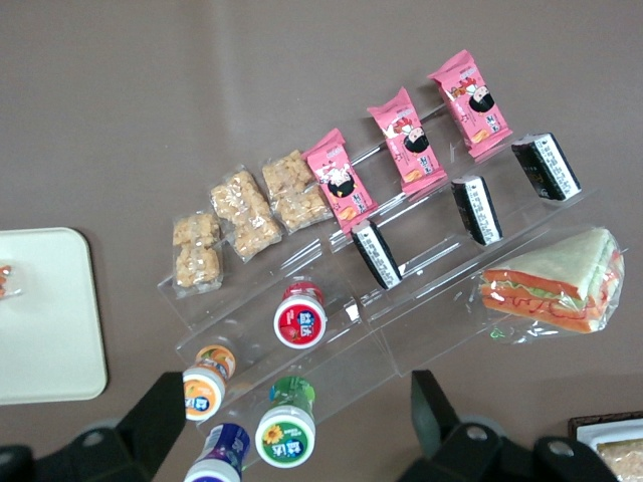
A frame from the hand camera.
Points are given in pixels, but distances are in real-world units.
The estimated distance from the point at (595, 341) to the point at (150, 29) is 79.1 centimeters.
The straight-line distance between the point at (199, 226) and the point at (34, 151) is 26.8 centimeters.
As the crow flies, the point at (351, 424) to the point at (372, 389) is 6.8 centimeters.
The image puts the point at (372, 389) at a depth of 59.4 centimeters.
From the lens, the point at (143, 262) is about 57.1 centimeters away.
